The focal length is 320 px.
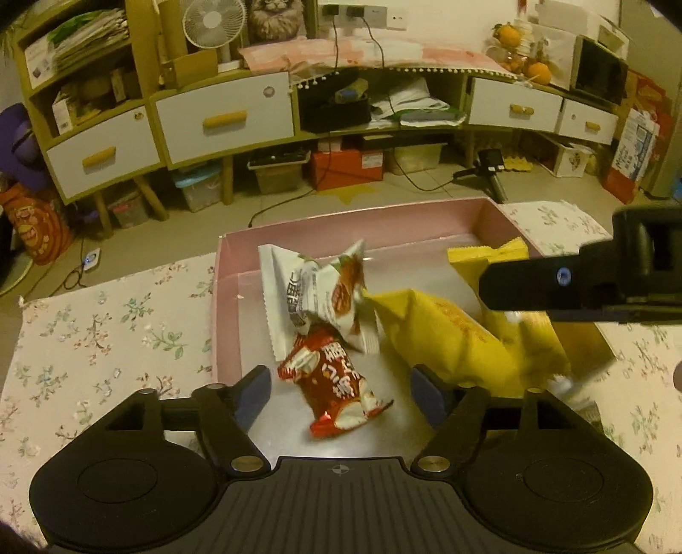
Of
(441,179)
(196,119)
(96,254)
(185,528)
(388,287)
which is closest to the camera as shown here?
(185,528)

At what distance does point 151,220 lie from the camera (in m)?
0.910

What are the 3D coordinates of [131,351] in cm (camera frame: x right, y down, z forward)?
(-17.8, 4.8, 22.3)

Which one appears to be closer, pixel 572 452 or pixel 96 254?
pixel 572 452

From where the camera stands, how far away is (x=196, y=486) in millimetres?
49

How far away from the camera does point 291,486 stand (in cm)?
5.4

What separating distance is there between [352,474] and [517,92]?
1.202 meters

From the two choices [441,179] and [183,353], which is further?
[441,179]

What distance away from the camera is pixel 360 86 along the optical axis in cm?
73.0

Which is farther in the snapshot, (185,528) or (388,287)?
(388,287)

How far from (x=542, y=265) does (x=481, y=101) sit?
1038 millimetres

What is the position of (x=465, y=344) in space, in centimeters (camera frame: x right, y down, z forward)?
(6.4, 2.6, 15.4)

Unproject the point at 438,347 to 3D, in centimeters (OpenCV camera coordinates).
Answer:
(5.1, 2.8, 16.1)

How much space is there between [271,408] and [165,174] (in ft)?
3.065

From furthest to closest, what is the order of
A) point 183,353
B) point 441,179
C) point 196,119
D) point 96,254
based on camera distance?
point 441,179, point 96,254, point 196,119, point 183,353

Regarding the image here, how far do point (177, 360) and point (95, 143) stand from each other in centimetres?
83.0

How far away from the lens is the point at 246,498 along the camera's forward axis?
1.93 inches

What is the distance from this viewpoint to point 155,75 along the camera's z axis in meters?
0.604

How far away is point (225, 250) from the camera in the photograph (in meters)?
0.239

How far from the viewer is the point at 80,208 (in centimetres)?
77.1

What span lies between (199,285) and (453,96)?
0.990m

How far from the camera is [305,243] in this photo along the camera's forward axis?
26.9 cm

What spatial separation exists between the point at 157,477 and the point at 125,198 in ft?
3.452
